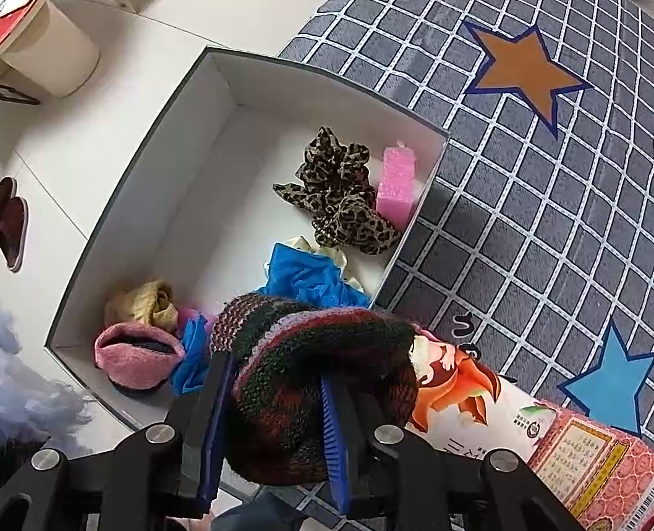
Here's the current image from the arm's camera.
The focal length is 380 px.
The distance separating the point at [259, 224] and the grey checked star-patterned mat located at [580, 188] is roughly three hundred thirteen millimetres.
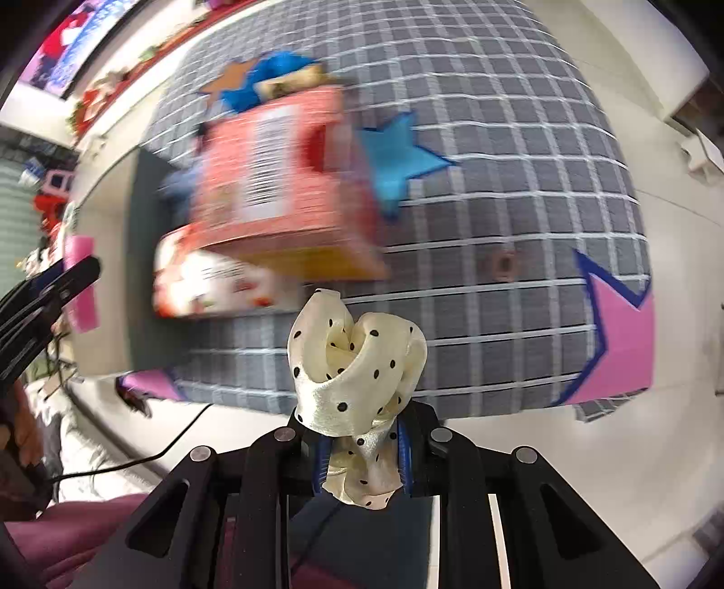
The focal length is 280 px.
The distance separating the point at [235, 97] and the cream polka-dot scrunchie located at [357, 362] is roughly three hundred ninety-two millimetres.
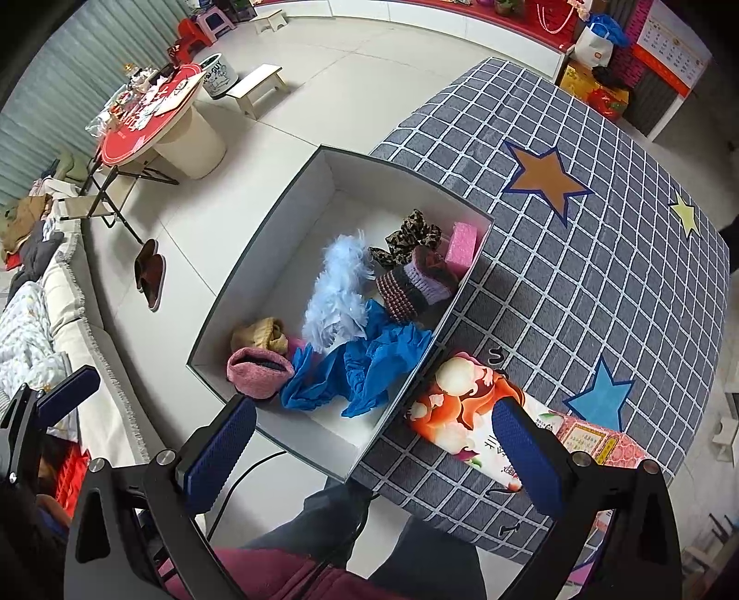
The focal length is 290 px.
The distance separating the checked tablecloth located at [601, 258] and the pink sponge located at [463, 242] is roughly two hundred thirty-six millimetres.
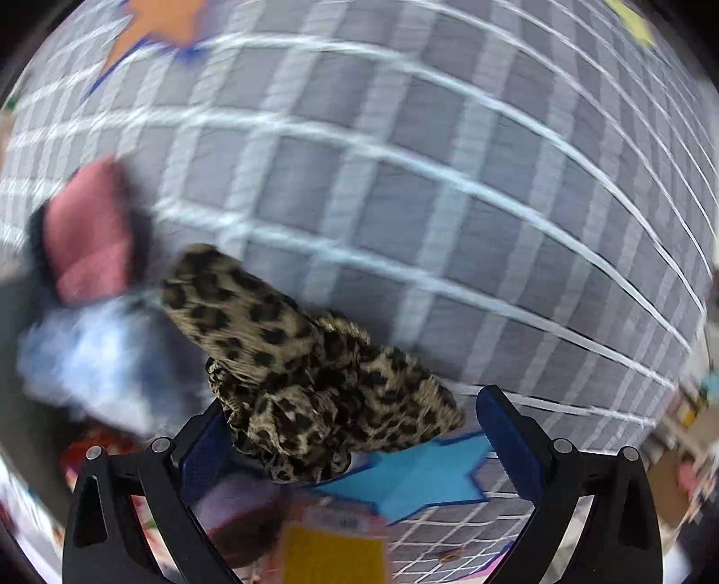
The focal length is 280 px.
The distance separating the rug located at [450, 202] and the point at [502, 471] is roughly one hundred sixty millimetres.
